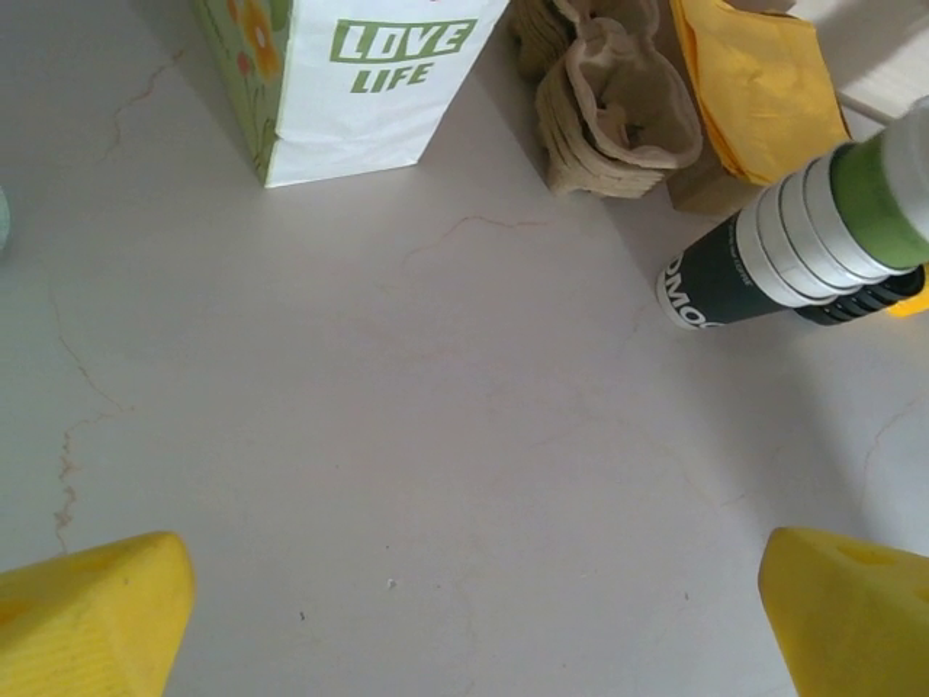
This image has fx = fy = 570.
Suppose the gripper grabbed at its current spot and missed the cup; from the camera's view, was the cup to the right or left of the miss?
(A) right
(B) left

A

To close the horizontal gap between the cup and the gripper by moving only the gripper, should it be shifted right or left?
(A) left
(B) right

B

